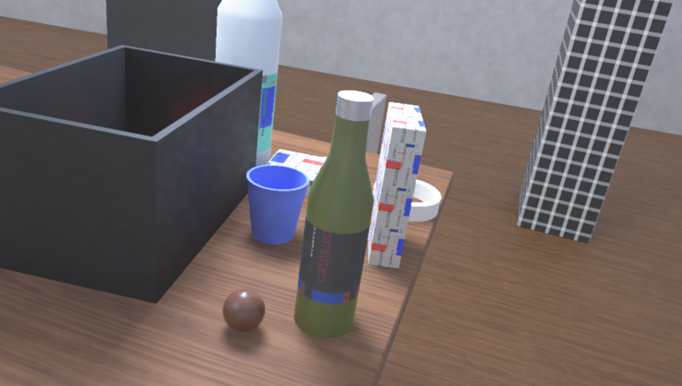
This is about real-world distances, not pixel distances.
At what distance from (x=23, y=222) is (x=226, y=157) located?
0.23 meters

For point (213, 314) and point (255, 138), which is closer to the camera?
point (213, 314)

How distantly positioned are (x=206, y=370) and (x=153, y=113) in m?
0.44

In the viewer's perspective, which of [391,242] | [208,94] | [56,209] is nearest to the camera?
[56,209]

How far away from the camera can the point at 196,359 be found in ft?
1.68

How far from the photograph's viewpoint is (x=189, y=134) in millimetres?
569

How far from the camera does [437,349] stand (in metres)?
1.59

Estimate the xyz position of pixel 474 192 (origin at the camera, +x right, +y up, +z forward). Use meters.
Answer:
(0.595, 0.002, 2.601)

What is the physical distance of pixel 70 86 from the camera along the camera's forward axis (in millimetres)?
685

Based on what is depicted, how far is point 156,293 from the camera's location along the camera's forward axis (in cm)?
56.8

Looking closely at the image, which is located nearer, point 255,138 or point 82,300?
point 82,300

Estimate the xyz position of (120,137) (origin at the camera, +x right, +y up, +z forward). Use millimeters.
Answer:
(-191, 48, 507)

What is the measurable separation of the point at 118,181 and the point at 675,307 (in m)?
1.97

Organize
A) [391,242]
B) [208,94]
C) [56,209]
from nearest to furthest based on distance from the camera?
[56,209] < [391,242] < [208,94]

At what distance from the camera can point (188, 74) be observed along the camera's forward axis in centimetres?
78.5

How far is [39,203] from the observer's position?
55.1 cm

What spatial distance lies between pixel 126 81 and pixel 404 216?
435 millimetres

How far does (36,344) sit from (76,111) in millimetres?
311

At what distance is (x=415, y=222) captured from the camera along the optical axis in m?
0.81

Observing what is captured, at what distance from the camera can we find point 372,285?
0.65 meters

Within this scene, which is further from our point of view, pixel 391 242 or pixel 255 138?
pixel 255 138

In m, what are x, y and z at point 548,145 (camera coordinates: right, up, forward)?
(0.780, 0.177, 2.188)

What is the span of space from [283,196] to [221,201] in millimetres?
91
